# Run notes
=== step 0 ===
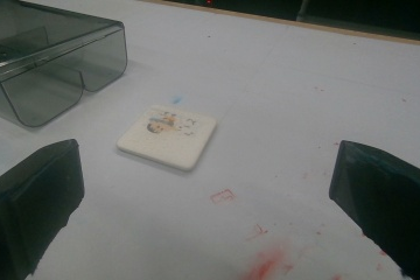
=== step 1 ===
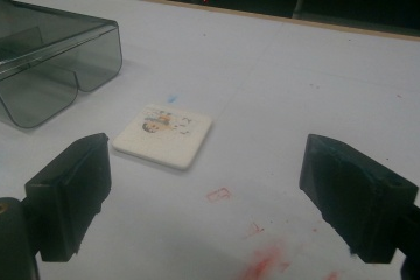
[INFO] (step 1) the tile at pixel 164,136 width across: 6 cm
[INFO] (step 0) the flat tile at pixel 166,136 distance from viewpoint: 18 cm
